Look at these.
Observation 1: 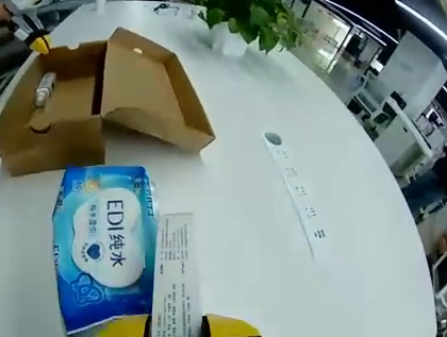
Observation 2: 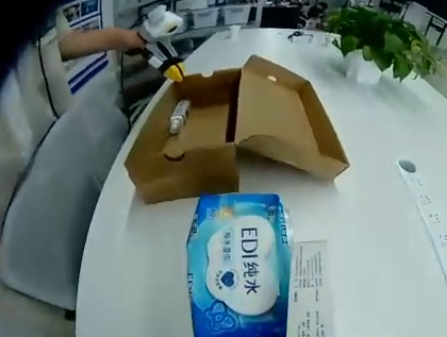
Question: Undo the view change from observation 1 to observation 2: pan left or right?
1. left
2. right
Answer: 2

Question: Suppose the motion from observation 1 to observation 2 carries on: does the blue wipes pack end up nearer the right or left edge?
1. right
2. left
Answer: 1

